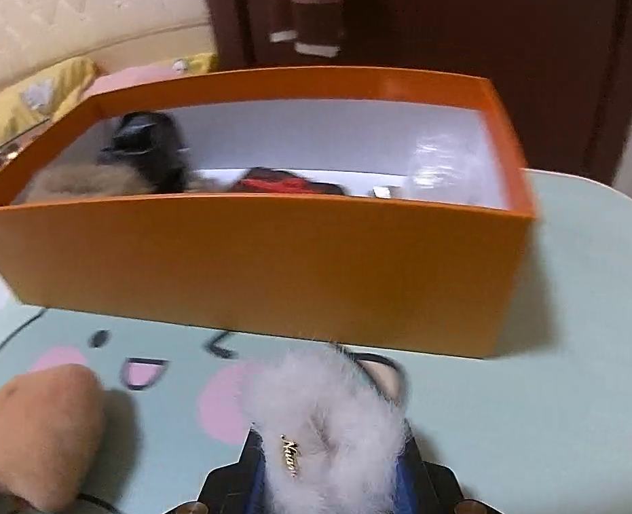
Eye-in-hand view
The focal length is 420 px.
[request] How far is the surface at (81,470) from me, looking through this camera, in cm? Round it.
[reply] 12cm
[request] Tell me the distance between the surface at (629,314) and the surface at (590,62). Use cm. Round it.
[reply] 71cm
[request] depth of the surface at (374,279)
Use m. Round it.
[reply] 0.13m
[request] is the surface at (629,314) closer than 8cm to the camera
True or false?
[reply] false
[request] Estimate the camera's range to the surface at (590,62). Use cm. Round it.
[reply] 61cm
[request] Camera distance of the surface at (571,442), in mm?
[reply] 125mm
